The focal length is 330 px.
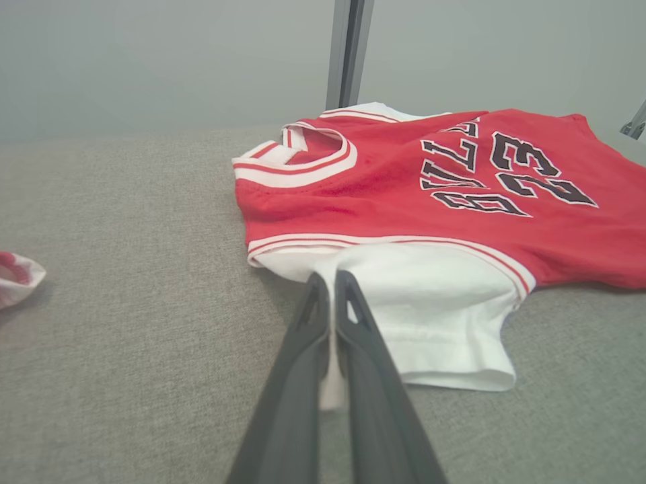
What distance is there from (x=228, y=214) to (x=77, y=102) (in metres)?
0.445

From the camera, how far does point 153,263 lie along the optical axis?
19.0 cm

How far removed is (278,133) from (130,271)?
0.212 metres

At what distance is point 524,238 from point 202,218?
0.203m

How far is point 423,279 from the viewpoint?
0.478 feet

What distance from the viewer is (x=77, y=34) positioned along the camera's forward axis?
1.455ft

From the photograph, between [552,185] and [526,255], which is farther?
[552,185]

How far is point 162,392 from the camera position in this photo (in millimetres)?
142

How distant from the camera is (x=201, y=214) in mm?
226

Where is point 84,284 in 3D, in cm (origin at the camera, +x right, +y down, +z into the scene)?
(-12.3, 2.2, 17.7)

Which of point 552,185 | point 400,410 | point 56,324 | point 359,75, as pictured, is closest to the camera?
point 400,410

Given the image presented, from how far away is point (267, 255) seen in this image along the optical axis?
177mm

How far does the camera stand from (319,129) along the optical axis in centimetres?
31.0

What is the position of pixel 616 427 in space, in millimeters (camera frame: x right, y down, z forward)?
(135, 86, 145)

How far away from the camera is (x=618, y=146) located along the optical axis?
401 millimetres

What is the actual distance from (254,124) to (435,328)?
1.817 feet

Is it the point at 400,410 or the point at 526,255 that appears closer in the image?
the point at 400,410

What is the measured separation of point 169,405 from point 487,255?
15.8cm

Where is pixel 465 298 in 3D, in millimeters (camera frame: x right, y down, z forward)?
(64, 26, 149)

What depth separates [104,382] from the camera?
14.2cm

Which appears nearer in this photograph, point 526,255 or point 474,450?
point 474,450

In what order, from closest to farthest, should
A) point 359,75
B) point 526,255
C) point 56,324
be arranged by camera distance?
point 56,324 → point 526,255 → point 359,75

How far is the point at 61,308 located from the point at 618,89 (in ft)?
4.100
